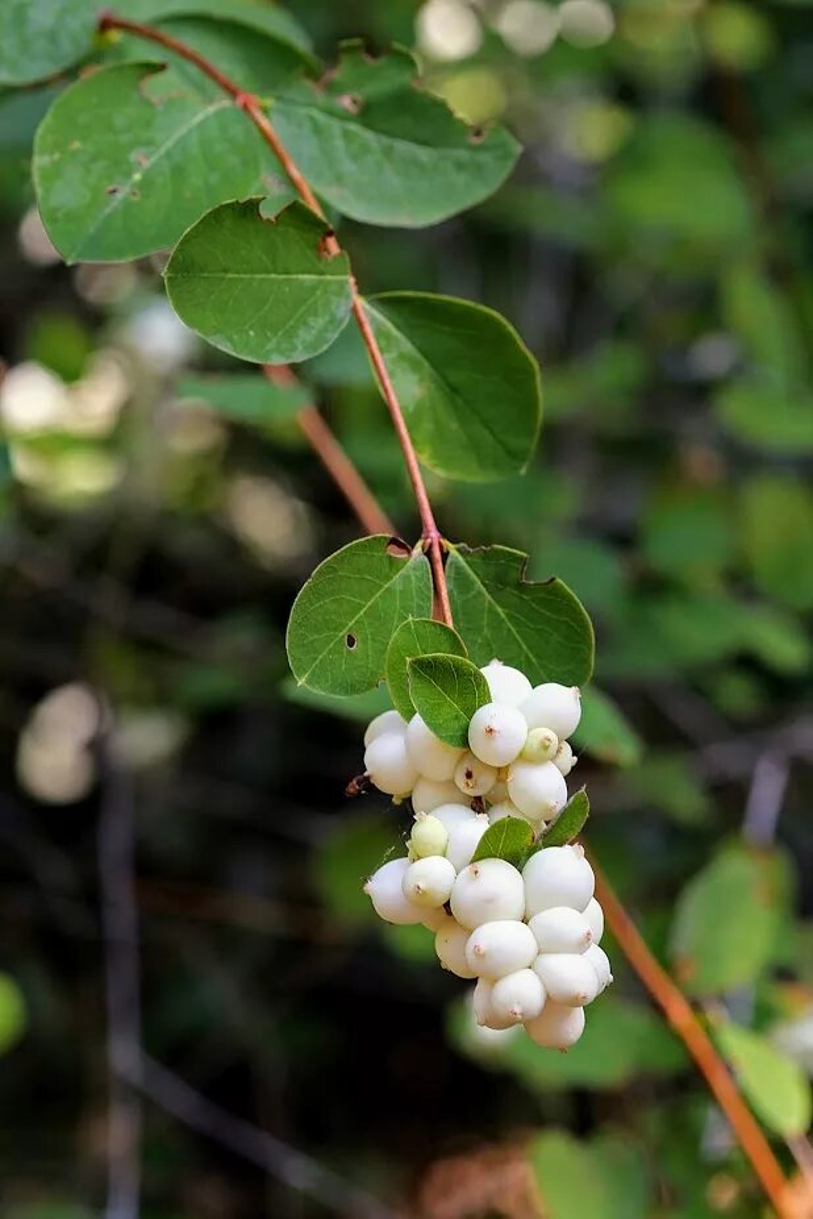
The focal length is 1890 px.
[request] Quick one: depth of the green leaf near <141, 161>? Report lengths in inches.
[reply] Somewhere near 11.4 inches.
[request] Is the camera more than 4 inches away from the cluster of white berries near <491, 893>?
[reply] Yes.
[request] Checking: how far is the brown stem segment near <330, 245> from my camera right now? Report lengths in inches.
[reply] Close to 10.6 inches.
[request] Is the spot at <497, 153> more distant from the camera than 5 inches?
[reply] Yes.
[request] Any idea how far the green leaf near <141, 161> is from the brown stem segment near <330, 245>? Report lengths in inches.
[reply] Around 1.5 inches, point to point.
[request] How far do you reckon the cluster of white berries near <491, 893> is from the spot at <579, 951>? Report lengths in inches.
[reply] The distance is about 0.5 inches.
